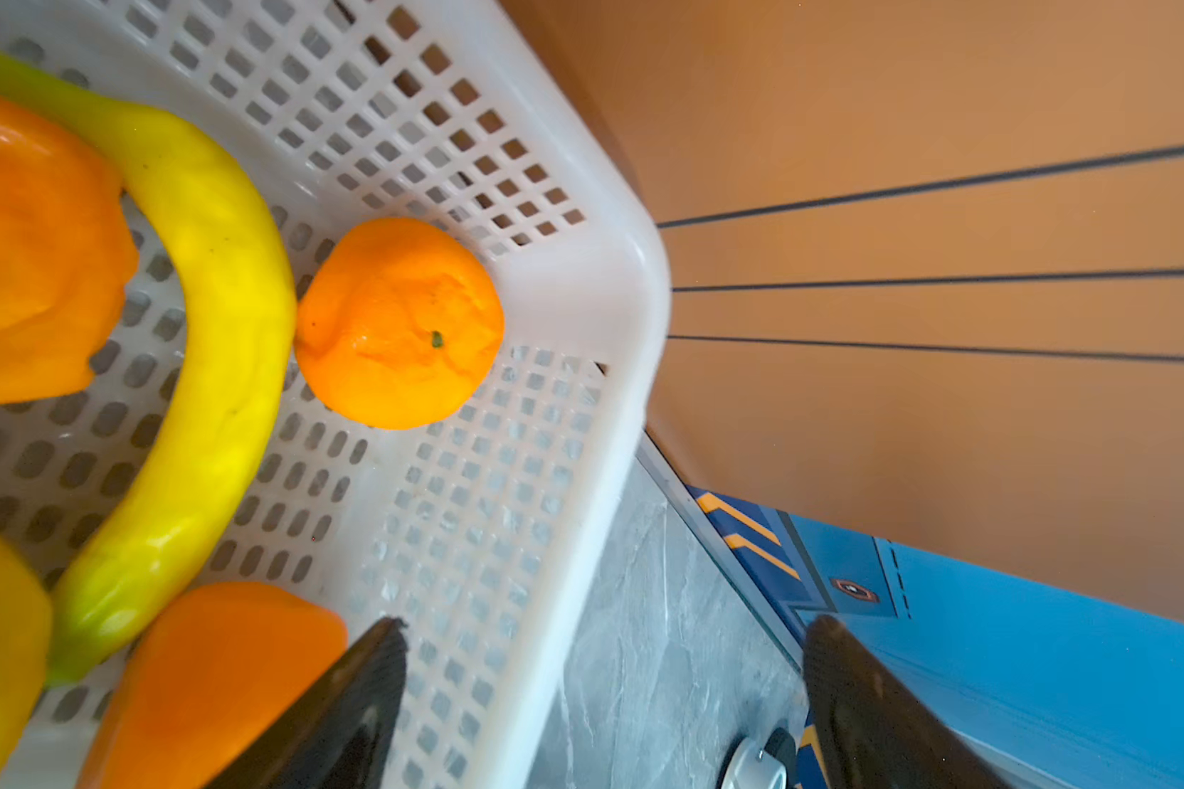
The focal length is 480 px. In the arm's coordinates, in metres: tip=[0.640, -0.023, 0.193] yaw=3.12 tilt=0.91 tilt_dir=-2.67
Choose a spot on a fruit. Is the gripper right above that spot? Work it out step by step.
Fruit: pixel (52, 233)
Where the gripper would land: (311, 484)
Gap right in the image ≈ -0.066 m
Gap up in the image ≈ 0.080 m
Image right, in the arm's axes = (cos(yaw), sin(yaw)) = (cos(3.12), sin(3.12)) = (-1.000, 0.022)
Image up, in the arm's axes = (-sin(yaw), cos(yaw)) = (-0.022, -1.000)
Move = gap right · image right + gap up · image up = -0.066 · (-1.000, 0.022) + 0.080 · (-0.022, -1.000) = (0.064, -0.081) m
Target = tip + move = (0.640, -0.023) + (0.064, -0.081) = (0.704, -0.104) m
Distance to move = √(0.064² + (-0.081)²) = 0.103 m
Lined up (within 0.02 m)? 0.103 ≥ 0.02, so no
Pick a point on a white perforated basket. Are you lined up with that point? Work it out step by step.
White perforated basket: pixel (351, 67)
Where the gripper would land: (311, 484)
Gap right in the image ≈ -0.002 m
Gap up in the image ≈ 0.134 m
Image right, in the arm's axes = (cos(yaw), sin(yaw)) = (cos(3.12), sin(3.12)) = (-1.000, 0.022)
Image up, in the arm's axes = (-sin(yaw), cos(yaw)) = (-0.022, -1.000)
Move = gap right · image right + gap up · image up = -0.002 · (-1.000, 0.022) + 0.134 · (-0.022, -1.000) = (-0.001, -0.134) m
Target = tip + move = (0.640, -0.023) + (-0.001, -0.134) = (0.639, -0.157) m
Distance to move = √((-0.001)² + (-0.134)²) = 0.134 m
Lined up (within 0.02 m)? 0.134 ≥ 0.02, so no
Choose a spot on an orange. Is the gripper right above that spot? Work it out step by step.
Orange: pixel (398, 316)
Where the gripper would land: (311, 484)
Gap right in the image ≈ 0.011 m
Gap up in the image ≈ 0.063 m
Image right, in the arm's axes = (cos(yaw), sin(yaw)) = (cos(3.12), sin(3.12)) = (-1.000, 0.022)
Image up, in the arm's axes = (-sin(yaw), cos(yaw)) = (-0.022, -1.000)
Move = gap right · image right + gap up · image up = 0.011 · (-1.000, 0.022) + 0.063 · (-0.022, -1.000) = (-0.012, -0.063) m
Target = tip + move = (0.640, -0.023) + (-0.012, -0.063) = (0.628, -0.086) m
Distance to move = √((-0.012)² + (-0.063)²) = 0.064 m
Lined up (within 0.02 m)? 0.064 ≥ 0.02, so no
